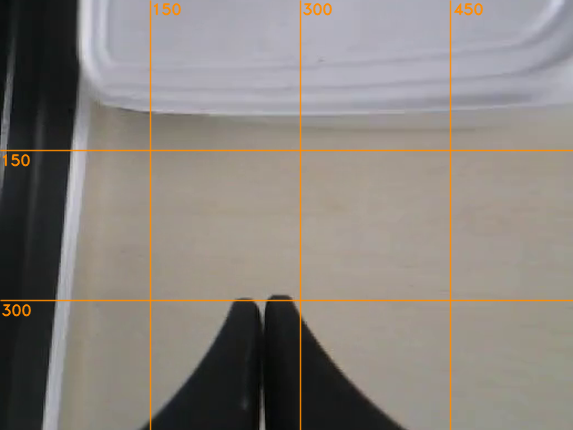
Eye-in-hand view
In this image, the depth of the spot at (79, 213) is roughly 11.3 inches.
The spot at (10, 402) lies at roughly 10.6 inches from the camera.
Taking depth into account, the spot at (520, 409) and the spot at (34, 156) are 9.3 inches apart.
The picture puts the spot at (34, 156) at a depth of 10.5 inches.
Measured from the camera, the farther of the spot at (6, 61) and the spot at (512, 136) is the spot at (6, 61).
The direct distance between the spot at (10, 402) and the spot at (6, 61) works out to 6.6 inches.
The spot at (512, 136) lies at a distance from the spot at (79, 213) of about 8.4 inches.
